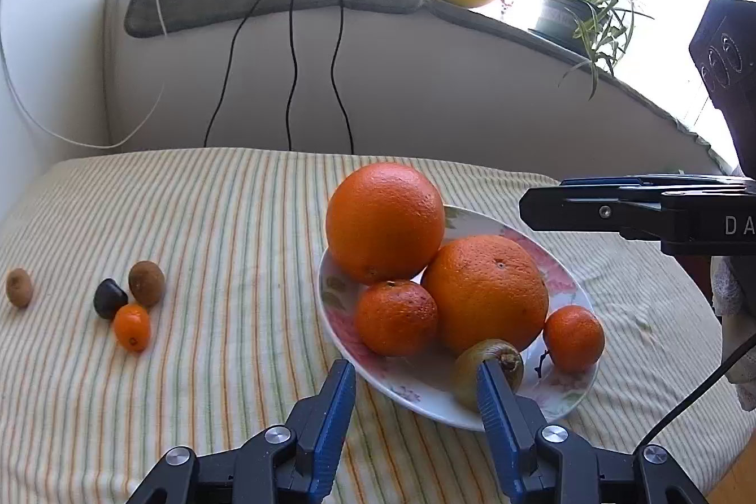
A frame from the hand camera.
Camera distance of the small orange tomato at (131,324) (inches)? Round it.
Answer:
5 inches
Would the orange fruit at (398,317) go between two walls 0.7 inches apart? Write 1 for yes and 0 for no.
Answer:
0
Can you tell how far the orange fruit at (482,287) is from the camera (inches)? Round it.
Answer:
6 inches
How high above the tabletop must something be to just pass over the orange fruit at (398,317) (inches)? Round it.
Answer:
2 inches
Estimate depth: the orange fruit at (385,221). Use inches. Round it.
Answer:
6 inches
